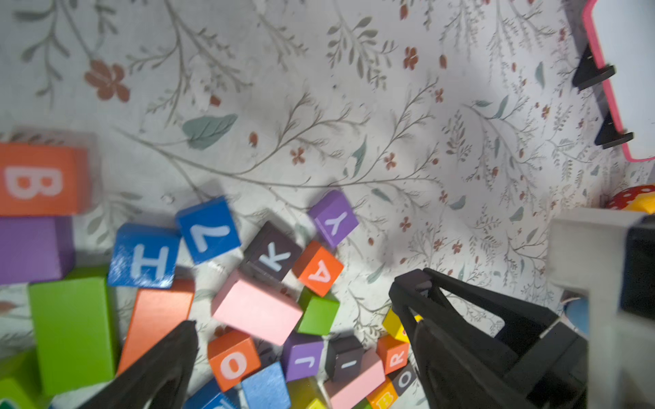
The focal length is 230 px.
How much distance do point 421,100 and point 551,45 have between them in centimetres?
20.8

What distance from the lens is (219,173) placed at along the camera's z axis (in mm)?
146

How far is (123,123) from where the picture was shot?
122mm

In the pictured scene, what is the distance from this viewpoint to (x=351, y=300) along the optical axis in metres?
0.213

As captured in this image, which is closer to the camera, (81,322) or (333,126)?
(81,322)

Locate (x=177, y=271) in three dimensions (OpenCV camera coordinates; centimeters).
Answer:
(-8.6, 4.1, 14.7)

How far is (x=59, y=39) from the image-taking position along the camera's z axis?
10.7cm

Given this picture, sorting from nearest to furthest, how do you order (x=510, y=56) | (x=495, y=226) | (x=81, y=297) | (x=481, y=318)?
(x=81, y=297)
(x=510, y=56)
(x=495, y=226)
(x=481, y=318)

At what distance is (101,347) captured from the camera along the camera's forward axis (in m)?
0.124

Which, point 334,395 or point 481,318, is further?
point 481,318

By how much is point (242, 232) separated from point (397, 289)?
13.3 cm

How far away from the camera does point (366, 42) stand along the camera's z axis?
171mm

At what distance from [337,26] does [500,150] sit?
0.233m

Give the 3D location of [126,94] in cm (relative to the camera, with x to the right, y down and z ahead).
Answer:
(-9.7, -5.4, 12.1)

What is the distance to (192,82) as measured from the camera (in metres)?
0.132

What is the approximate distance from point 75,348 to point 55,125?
0.108 metres

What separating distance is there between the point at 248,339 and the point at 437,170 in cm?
21.8

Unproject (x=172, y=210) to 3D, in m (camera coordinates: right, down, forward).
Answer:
(-0.084, 0.004, 0.139)

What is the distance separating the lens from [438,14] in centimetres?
19.2

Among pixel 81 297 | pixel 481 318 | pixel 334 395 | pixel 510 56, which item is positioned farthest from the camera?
pixel 481 318

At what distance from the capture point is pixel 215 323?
0.163 metres

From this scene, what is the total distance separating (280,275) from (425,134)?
0.174 meters

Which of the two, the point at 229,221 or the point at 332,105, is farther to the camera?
the point at 332,105
